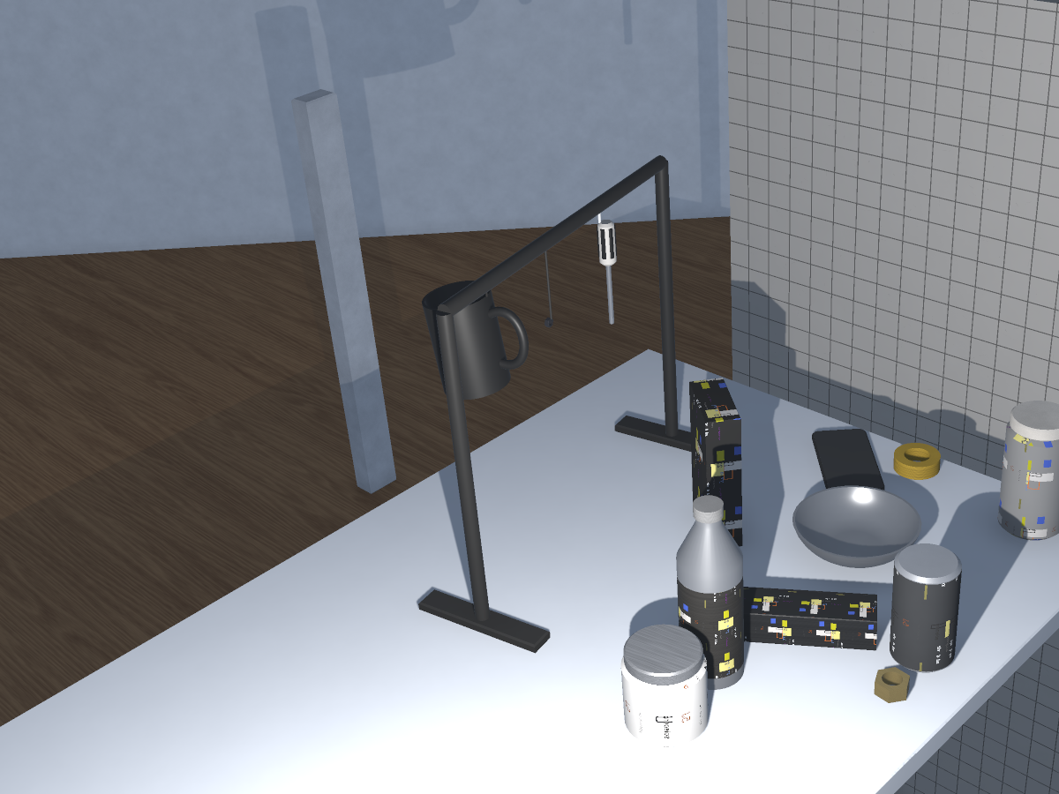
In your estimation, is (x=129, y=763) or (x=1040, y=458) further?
(x=1040, y=458)

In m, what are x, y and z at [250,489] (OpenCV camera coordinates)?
(-0.679, 0.224, 3.492)

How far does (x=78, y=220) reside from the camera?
479.6 cm

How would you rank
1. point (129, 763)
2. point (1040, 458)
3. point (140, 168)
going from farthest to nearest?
point (140, 168) > point (1040, 458) > point (129, 763)

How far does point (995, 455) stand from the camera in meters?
2.02

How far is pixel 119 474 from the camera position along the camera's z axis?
3.60 metres

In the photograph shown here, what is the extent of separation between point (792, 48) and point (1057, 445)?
0.70 m

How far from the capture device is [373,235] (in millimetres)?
4773

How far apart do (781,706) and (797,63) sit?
95.0 cm

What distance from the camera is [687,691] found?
1.38 meters

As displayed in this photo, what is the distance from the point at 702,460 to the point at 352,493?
1.89 meters

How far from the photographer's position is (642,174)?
5.480 feet

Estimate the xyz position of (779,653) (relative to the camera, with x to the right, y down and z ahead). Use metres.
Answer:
(0.266, 0.272, 1.526)

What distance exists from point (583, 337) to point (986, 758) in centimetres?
198.4

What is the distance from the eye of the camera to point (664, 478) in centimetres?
183.3

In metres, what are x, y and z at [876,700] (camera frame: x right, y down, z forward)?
(0.351, 0.307, 1.453)

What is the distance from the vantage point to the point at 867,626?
150.3cm

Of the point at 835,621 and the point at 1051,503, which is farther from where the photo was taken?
the point at 1051,503

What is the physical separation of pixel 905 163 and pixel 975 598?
64.2 centimetres

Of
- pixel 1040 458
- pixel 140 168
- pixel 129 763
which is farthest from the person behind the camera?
pixel 140 168

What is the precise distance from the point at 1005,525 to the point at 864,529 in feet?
0.53

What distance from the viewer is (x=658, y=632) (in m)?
1.42
